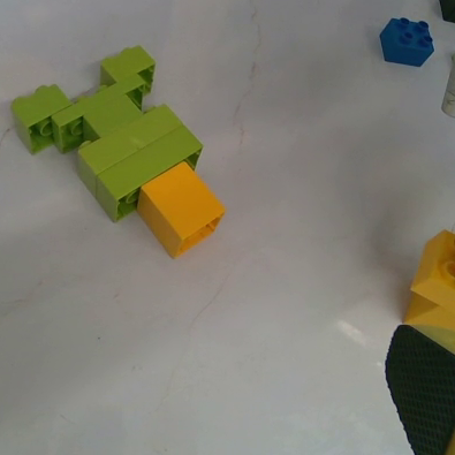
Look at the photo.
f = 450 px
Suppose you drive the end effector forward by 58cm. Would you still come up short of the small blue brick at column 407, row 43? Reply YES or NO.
NO
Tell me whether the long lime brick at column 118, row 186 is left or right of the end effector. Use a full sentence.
Compared with the jaws, the long lime brick at column 118, row 186 is off to the left.
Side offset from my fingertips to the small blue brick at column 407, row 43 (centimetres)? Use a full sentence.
With respect to the gripper tips, the lateral displacement of the small blue brick at column 407, row 43 is 19.3cm right.
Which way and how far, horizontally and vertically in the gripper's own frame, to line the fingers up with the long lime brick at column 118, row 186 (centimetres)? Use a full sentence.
To line the gripper up with the long lime brick at column 118, row 186 in its own frame, it should move 2.6cm left and 3.9cm down.
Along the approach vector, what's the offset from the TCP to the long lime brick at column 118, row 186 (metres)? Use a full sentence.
To be level with the long lime brick at column 118, row 186, the gripper must still advance 0.154m.
